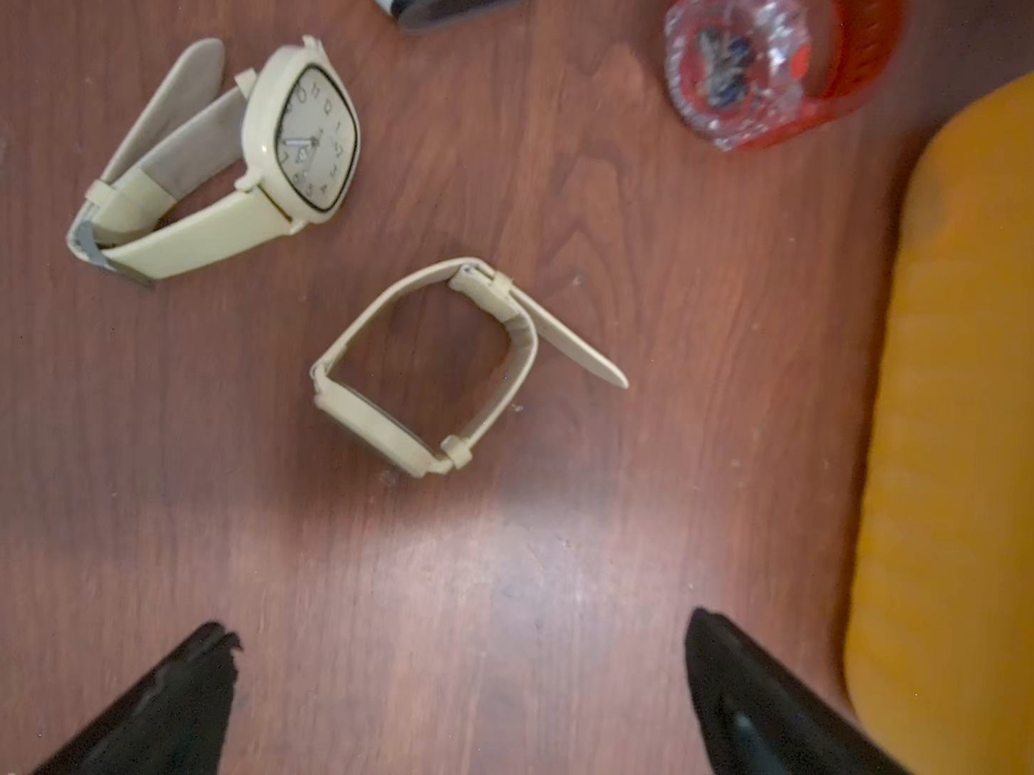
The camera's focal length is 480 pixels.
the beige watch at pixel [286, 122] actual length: 7 cm
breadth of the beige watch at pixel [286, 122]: 5 cm
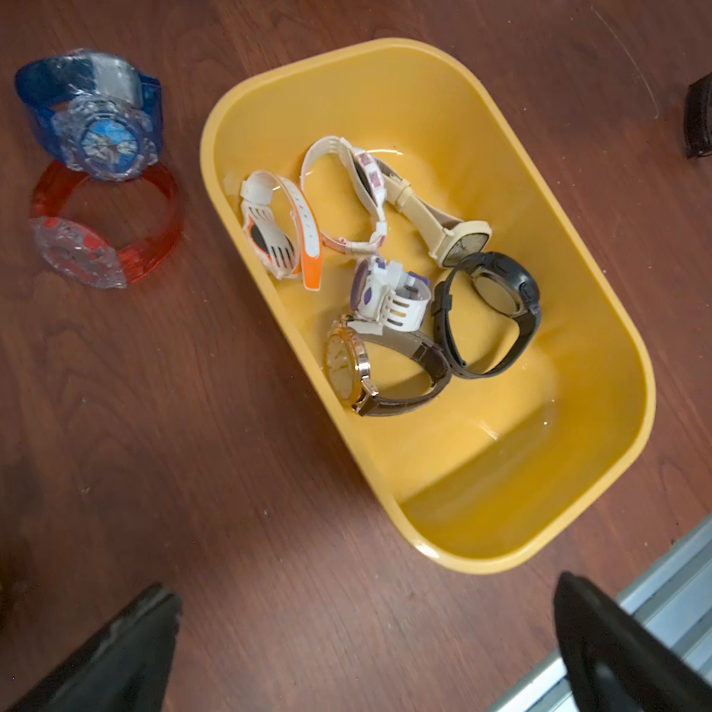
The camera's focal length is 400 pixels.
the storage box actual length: 24 cm
